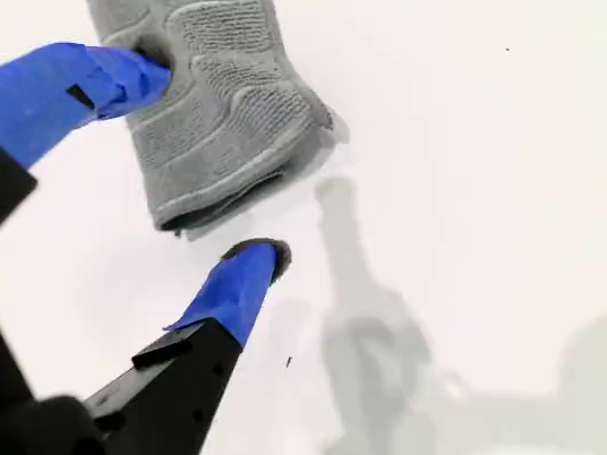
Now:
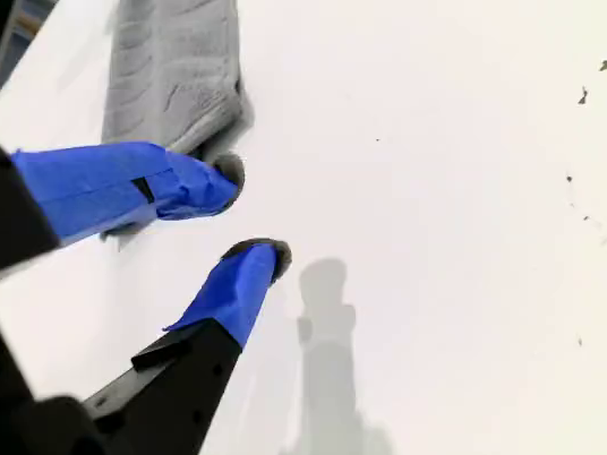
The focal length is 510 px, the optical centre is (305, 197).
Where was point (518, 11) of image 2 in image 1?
out of view
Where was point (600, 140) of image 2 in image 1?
out of view
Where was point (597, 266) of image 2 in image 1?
out of view
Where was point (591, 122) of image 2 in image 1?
out of view
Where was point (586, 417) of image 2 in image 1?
out of view
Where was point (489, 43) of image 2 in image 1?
out of view
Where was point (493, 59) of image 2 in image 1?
out of view
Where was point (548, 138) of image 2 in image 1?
out of view
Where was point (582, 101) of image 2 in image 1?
out of view
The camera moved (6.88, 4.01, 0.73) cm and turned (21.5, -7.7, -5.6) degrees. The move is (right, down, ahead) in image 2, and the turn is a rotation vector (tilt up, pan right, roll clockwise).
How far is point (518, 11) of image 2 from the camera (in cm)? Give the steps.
In image 1: out of view, so can't triangulate
Depth ≈ 15.4 cm
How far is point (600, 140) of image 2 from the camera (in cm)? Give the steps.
In image 1: out of view, so can't triangulate
Depth ≈ 12.2 cm
